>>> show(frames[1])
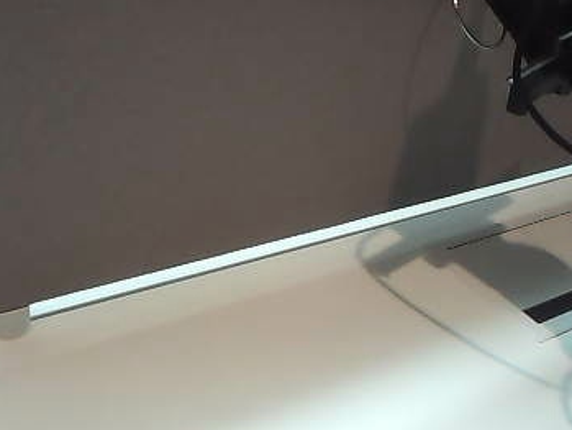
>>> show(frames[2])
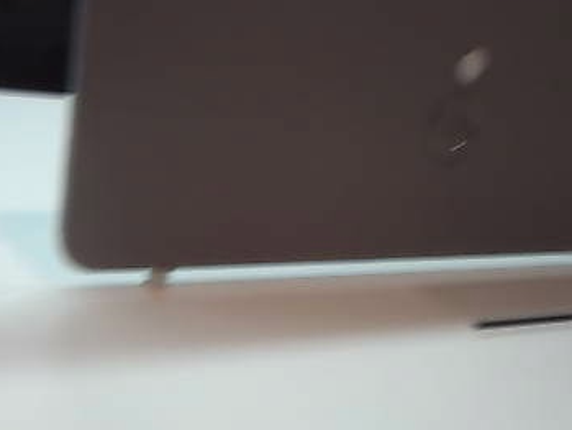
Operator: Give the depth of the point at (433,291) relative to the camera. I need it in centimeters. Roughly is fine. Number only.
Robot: 86
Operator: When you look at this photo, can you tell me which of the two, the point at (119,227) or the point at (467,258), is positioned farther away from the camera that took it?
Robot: point at (467,258)
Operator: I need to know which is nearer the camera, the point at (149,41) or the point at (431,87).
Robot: point at (149,41)
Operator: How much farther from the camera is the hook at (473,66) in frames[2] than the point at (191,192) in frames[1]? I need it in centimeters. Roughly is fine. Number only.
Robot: 36
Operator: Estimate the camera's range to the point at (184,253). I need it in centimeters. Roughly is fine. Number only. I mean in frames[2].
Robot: 74
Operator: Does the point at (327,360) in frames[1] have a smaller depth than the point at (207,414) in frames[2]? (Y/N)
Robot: Y
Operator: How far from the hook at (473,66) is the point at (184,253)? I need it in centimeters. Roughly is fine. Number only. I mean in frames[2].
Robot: 36
